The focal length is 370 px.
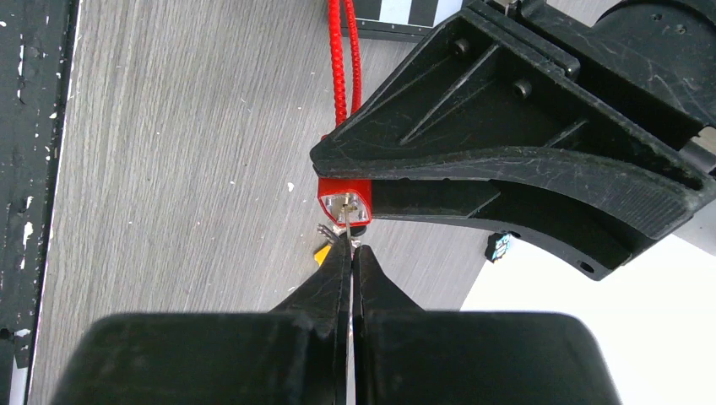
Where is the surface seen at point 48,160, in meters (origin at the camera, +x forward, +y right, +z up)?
(0.253, -0.219, 0.030)

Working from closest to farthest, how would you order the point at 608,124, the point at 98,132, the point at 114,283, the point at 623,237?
the point at 608,124, the point at 623,237, the point at 98,132, the point at 114,283

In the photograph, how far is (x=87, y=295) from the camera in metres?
0.312

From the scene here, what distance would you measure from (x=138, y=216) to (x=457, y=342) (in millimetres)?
337

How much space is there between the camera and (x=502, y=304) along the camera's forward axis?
75.3 cm

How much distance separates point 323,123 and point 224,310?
0.235 m

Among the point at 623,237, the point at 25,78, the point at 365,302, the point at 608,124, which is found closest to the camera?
the point at 365,302

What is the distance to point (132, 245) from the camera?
315 mm

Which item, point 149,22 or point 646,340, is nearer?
point 149,22

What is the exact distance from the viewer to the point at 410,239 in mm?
561

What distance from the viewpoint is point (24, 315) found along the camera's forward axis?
0.949 ft

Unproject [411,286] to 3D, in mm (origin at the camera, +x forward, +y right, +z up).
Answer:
(628, 88, -142)

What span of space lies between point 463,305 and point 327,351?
0.812m

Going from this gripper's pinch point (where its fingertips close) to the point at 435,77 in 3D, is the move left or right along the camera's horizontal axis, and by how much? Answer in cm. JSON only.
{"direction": "right", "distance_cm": 3.3}

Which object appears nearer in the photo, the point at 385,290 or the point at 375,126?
the point at 385,290

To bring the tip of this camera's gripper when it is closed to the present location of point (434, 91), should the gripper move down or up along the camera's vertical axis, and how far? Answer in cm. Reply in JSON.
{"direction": "up", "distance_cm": 6.0}

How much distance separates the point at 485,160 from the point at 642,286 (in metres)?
0.642

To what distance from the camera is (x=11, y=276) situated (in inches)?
10.70

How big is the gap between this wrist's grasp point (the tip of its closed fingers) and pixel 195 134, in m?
0.219

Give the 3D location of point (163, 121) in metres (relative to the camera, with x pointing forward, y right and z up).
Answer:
(0.285, -0.155, 0.065)

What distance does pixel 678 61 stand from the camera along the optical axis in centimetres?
12.1

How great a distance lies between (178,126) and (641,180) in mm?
303

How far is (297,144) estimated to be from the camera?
36.7 cm

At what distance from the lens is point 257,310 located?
452 millimetres

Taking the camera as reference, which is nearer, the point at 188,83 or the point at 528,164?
the point at 528,164

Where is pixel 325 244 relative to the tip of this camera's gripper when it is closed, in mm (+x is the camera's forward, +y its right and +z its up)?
(308, -40, -34)

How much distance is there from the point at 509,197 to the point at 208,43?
249 millimetres
